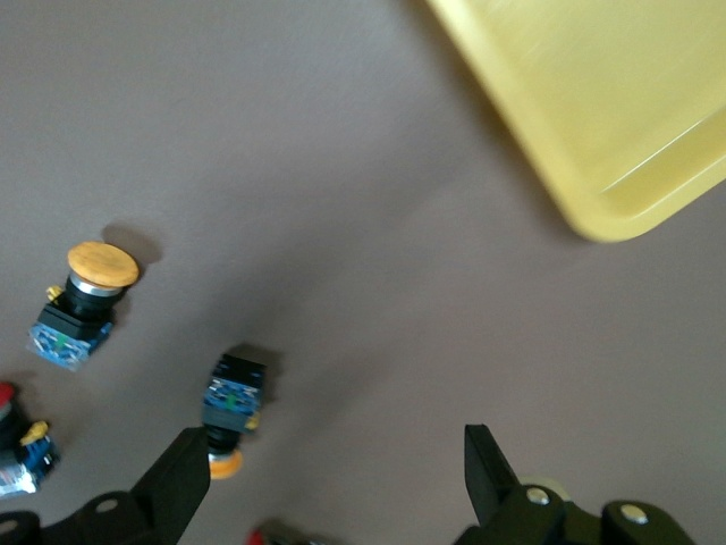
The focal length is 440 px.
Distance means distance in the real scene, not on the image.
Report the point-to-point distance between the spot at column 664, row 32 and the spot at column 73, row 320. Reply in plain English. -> Going straight from the spot at column 664, row 32 to the spot at column 73, row 320 covers 15.3 inches.
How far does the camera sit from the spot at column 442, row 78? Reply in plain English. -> The depth of the spot at column 442, row 78 is 9.9 inches.
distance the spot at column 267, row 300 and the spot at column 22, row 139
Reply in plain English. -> The actual distance between the spot at column 267, row 300 and the spot at column 22, row 139 is close to 6.7 inches.
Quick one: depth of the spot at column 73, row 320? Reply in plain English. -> Seen from the camera, the spot at column 73, row 320 lies at a depth of 10.5 inches.
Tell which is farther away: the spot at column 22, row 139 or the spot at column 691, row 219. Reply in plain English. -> Of the spot at column 22, row 139 and the spot at column 691, row 219, the one farther from the camera is the spot at column 691, row 219.
